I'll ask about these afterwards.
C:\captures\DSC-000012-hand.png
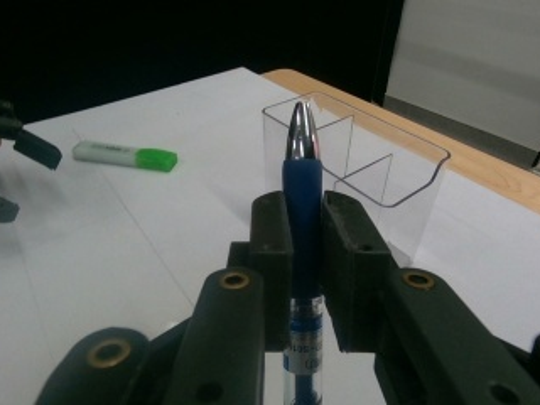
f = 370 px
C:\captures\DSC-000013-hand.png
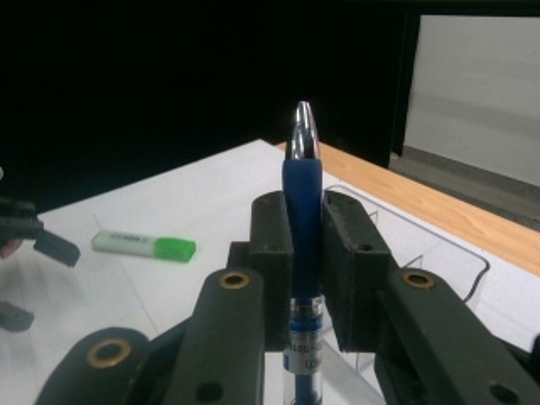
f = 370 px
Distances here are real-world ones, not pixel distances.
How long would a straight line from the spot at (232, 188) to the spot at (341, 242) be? approx. 43.7 cm
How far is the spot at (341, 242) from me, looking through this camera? approx. 7.8 cm
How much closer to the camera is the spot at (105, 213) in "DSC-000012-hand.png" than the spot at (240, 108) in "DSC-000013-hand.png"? 109.7 cm
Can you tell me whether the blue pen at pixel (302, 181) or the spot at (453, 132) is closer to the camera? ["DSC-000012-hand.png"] the blue pen at pixel (302, 181)
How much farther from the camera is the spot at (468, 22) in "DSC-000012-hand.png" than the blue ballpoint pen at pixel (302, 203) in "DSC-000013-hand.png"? 138.1 cm
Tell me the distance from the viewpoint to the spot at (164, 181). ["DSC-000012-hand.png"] approx. 38.2 cm
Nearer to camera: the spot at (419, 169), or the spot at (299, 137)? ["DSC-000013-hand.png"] the spot at (299, 137)
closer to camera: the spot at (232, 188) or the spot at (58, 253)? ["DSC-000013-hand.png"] the spot at (58, 253)
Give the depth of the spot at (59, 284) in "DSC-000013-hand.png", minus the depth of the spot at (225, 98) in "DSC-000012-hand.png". -16.8 cm
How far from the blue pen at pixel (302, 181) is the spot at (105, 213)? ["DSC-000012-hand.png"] approx. 30.0 cm
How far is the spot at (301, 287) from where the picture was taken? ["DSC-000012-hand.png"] approx. 9.7 cm
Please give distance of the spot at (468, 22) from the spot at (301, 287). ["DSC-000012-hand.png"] approx. 176.2 cm
